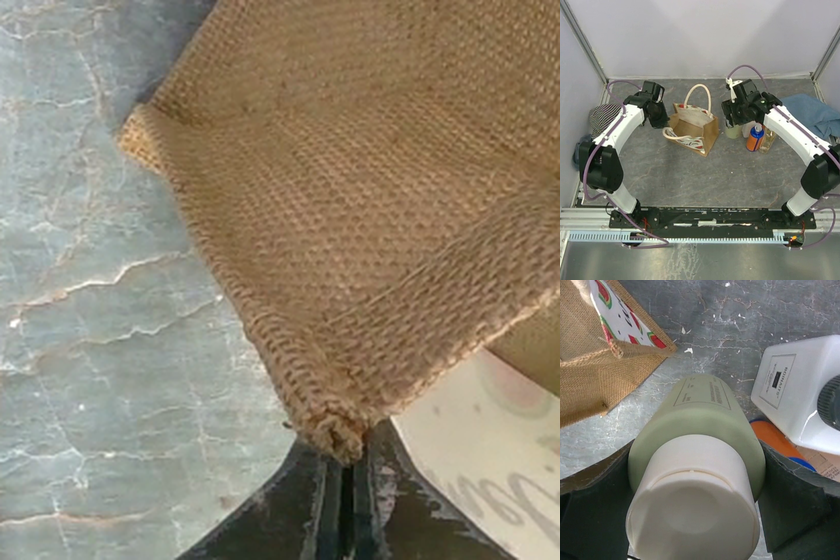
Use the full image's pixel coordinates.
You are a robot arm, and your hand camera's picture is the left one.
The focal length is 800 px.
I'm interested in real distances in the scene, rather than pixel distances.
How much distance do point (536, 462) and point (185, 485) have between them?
12.7 centimetres

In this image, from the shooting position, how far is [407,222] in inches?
5.52

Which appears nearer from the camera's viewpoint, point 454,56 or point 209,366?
point 454,56

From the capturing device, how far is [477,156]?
0.151 m

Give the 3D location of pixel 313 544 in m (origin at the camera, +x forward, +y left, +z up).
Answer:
(0.083, -0.004, -0.028)

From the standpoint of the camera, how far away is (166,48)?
0.230 metres

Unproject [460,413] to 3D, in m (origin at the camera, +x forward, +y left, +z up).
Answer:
(0.253, -0.059, -0.043)

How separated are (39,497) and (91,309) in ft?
0.247

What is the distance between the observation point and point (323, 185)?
0.526 ft

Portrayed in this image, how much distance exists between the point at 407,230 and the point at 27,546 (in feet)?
0.711

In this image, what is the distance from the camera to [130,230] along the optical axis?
24.9cm

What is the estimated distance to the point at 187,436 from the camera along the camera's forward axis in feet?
0.937

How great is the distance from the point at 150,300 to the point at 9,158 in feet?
0.197

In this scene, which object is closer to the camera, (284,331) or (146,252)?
(284,331)

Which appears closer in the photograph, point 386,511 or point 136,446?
point 386,511

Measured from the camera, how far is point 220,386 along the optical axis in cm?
28.0

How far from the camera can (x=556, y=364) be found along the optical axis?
29.1 centimetres
